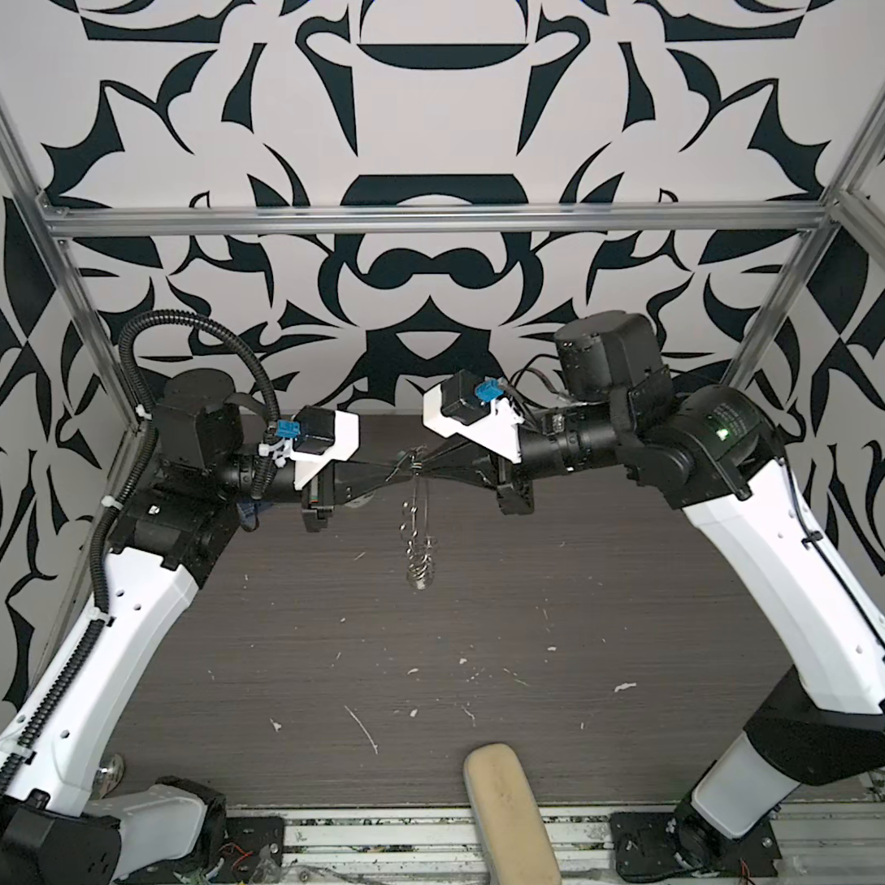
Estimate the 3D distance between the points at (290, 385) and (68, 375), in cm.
38.8
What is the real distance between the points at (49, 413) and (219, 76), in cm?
56.9
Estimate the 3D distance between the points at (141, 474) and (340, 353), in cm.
68.2
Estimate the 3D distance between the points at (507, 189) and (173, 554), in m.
0.750
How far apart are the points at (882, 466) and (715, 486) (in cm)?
64.0
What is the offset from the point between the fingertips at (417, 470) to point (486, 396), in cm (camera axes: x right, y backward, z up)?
4.8, 12.0, 5.4
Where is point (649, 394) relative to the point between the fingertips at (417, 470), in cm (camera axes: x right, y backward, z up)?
17.0, 12.4, 5.5
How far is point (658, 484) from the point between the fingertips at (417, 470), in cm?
22.2
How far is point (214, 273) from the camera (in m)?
1.028
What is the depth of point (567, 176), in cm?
91.8
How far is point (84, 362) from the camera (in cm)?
111.9
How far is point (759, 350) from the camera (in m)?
1.126
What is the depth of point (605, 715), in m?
0.865
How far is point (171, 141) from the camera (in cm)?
86.9
